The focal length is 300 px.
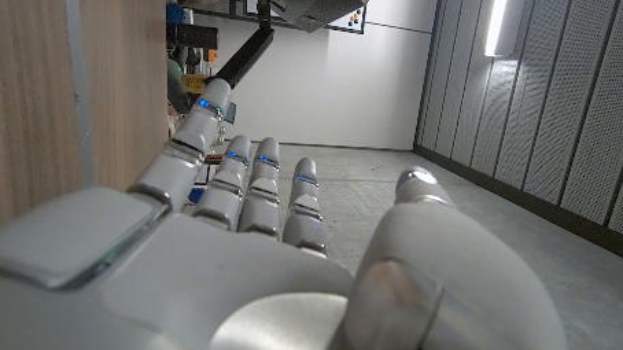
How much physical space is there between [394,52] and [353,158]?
831 mm

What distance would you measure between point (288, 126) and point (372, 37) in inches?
34.11

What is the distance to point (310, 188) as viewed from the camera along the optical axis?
0.163 m

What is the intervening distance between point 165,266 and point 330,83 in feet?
7.447

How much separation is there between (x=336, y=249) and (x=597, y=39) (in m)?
1.362

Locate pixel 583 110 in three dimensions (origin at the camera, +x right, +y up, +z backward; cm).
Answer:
(118.4, 26.0, -126.9)

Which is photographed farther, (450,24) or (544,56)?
(450,24)

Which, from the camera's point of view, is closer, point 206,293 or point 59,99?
point 206,293

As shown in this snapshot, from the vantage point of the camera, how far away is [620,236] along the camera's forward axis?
115.6 centimetres

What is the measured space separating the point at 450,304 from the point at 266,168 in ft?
0.418

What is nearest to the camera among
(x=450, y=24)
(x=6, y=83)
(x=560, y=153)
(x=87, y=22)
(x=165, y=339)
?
(x=165, y=339)

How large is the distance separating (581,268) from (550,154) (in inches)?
22.80

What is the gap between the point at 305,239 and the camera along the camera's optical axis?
13.0cm

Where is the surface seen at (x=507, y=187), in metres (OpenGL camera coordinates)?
(1.091, -0.062, -1.659)

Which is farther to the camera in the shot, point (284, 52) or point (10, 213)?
point (284, 52)

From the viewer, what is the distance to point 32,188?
0.597ft

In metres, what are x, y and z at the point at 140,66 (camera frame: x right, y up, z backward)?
(-0.194, 0.115, -0.350)

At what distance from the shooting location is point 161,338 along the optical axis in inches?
2.07

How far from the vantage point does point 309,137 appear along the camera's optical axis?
2329 millimetres

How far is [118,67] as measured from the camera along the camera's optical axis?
29.0 cm

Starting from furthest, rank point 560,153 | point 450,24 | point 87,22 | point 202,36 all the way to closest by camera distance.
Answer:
point 450,24, point 560,153, point 202,36, point 87,22

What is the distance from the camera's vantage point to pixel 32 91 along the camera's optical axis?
0.177 meters

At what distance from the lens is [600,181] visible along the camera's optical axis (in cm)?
121.4
